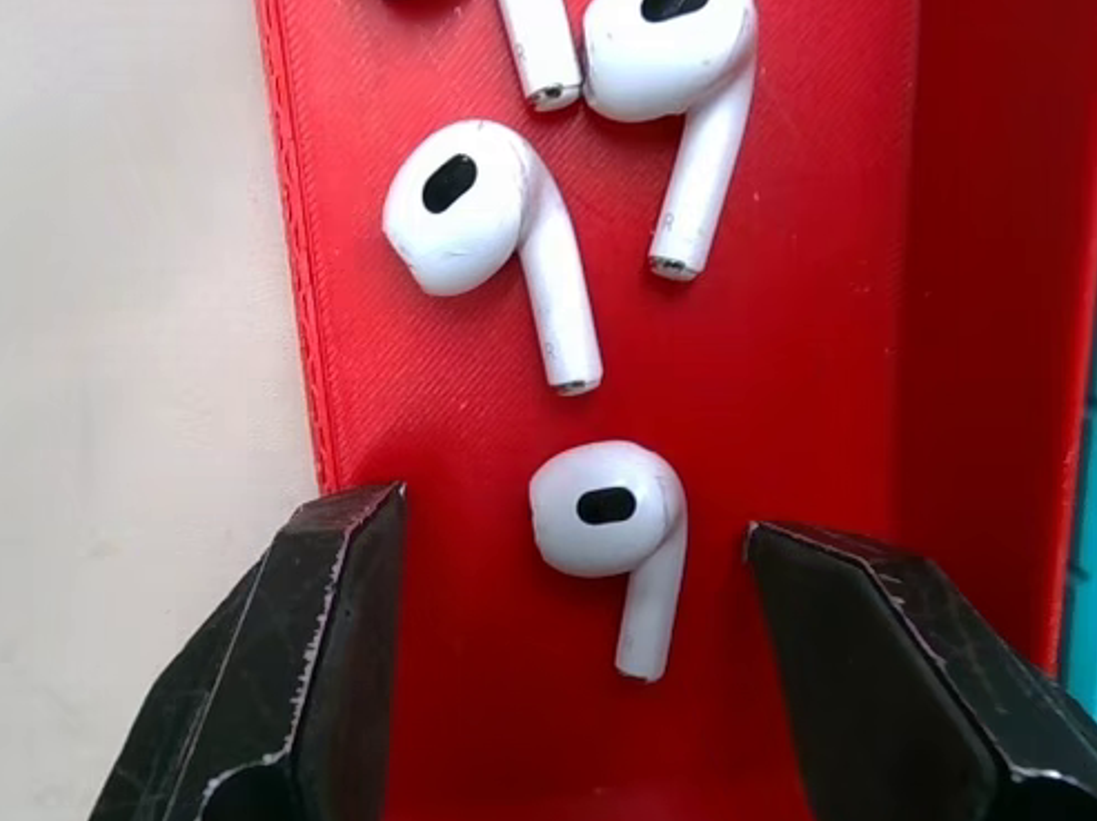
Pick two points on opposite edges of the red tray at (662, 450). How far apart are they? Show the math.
Physical size ≈ 7.9 cm
Opposite edges: (319, 450), (1075, 450)
Size in the image = 1075 − 319 = 756 px
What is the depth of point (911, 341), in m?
0.102
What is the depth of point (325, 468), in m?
0.105
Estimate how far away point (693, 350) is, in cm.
10.3
